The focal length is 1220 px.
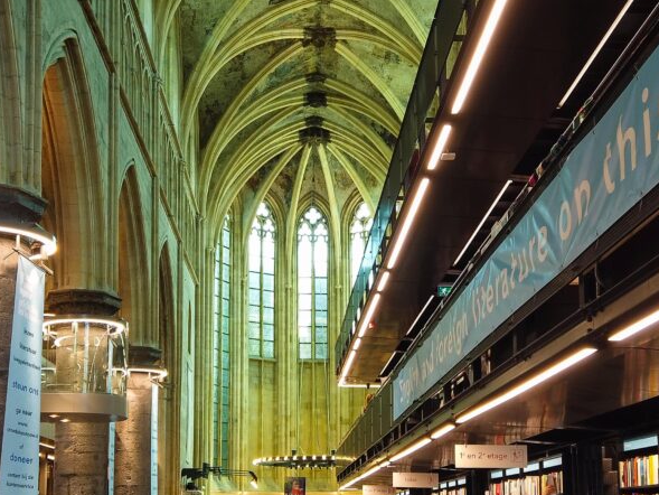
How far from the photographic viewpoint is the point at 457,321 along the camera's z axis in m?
10.1

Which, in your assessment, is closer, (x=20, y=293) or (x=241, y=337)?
(x=20, y=293)

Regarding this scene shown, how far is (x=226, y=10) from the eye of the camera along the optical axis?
31204 millimetres

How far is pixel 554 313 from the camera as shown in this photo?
28.1 ft

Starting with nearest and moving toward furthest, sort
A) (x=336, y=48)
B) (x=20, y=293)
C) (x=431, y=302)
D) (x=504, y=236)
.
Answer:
(x=504, y=236)
(x=20, y=293)
(x=431, y=302)
(x=336, y=48)

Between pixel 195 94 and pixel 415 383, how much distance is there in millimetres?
19780

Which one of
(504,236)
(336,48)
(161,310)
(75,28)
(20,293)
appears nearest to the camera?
(504,236)

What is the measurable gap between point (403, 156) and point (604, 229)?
1123cm

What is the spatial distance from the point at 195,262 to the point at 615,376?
92.5ft

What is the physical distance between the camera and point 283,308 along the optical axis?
47259 mm

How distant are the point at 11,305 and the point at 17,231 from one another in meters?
0.68

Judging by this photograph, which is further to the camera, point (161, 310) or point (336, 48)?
point (336, 48)

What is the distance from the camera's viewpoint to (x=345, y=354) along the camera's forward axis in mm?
29630

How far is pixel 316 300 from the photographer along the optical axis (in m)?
48.0

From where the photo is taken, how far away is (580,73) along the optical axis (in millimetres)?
10287

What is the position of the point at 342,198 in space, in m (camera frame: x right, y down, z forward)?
(0.53, -1.91, 47.65)

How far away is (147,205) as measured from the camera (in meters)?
23.3

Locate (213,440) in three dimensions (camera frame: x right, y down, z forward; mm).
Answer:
(-4020, 6662, 42525)

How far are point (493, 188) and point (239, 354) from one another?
106ft

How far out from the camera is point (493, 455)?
13.1 metres

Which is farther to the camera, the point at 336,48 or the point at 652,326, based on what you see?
the point at 336,48

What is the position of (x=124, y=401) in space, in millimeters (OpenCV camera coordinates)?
(-2472, 1854, 14850)

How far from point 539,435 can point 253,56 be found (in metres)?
24.8
